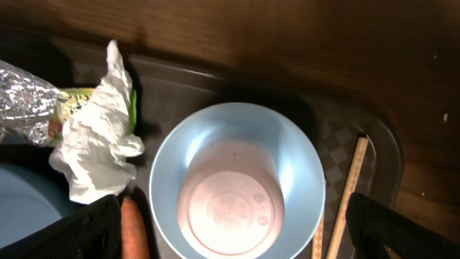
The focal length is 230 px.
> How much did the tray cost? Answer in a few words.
Can't tell from the photo.
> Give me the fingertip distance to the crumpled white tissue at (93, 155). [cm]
13.4 cm
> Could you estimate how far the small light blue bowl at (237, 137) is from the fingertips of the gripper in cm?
6.7 cm
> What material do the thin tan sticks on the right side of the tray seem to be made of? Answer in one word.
Wood
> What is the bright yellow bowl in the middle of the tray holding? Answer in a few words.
The bowl is light blue, holding a pinkish cylinder.
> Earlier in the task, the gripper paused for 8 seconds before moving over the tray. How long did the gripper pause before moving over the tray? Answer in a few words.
8 seconds
